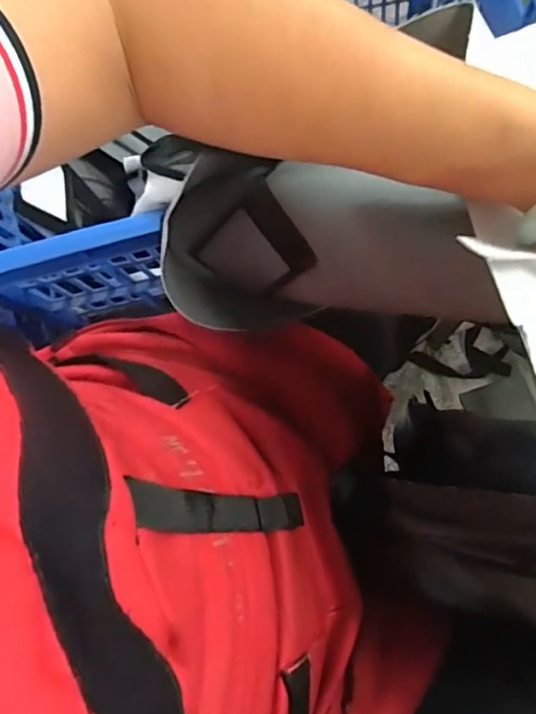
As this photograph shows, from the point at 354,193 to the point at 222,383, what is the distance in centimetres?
19.7

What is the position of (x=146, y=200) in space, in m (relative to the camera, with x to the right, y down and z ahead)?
(-0.124, -0.175, 0.643)

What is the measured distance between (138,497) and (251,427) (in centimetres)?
14.1

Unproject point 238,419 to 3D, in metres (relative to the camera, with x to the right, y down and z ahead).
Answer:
(-0.016, 0.048, 0.441)

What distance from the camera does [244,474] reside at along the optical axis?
0.401 meters

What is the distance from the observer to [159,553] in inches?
12.37

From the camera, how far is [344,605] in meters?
0.432

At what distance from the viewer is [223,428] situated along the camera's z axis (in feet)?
1.404

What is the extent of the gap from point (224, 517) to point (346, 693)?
0.586 ft

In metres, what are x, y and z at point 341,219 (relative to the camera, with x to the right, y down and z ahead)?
(0.048, -0.084, 0.330)

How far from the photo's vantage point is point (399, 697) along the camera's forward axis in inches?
16.77

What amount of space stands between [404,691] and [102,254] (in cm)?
54.8

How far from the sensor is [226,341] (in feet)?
1.543

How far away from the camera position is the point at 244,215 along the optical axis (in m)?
0.387

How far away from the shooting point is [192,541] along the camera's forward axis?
33.5 centimetres

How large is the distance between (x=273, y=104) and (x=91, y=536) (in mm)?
215

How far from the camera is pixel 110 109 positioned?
0.279m
